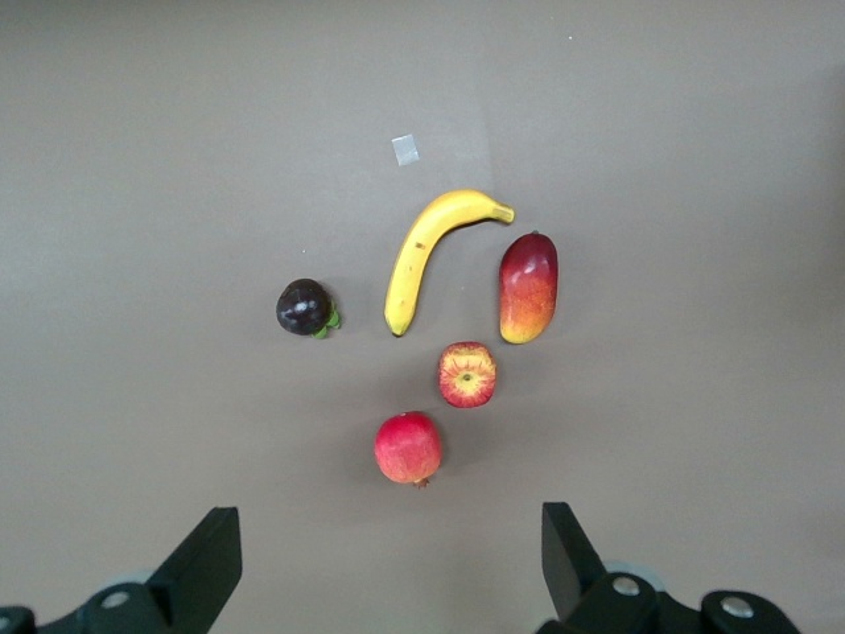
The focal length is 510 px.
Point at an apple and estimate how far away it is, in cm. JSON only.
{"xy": [466, 375], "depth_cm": 55.4}
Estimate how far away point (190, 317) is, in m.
0.603
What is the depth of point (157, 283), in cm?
59.7
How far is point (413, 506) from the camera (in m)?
0.636
